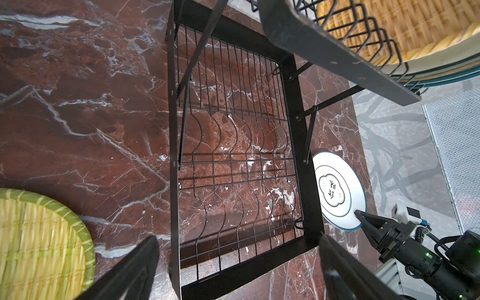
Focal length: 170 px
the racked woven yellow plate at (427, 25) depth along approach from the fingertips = 13.3 centimeters
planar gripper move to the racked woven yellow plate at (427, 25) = 18.3 centimeters right and 11.5 centimeters up
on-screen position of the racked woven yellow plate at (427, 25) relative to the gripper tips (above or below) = above
